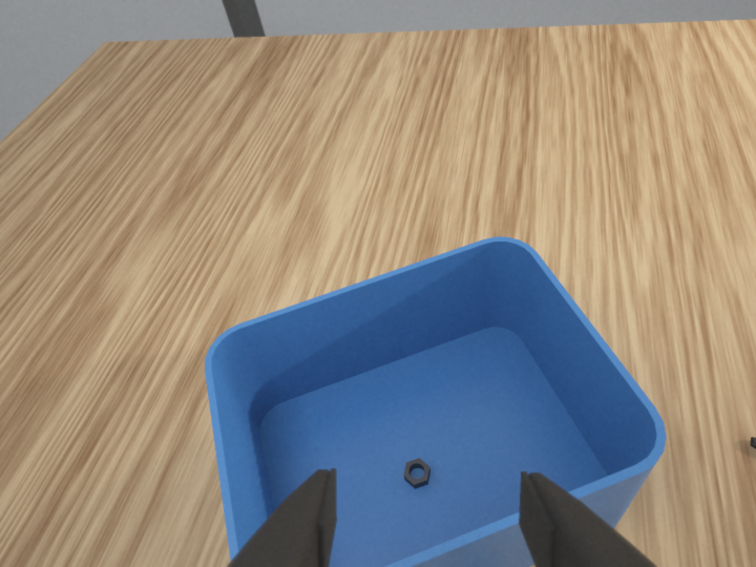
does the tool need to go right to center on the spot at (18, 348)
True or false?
False.
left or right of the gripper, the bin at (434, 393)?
Right.
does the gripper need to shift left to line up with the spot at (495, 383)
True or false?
False.
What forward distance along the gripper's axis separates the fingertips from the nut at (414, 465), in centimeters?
14.1 centimeters.
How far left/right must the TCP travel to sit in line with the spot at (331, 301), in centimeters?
Left 4.1 centimeters.
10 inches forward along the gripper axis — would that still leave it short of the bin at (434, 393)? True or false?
False.
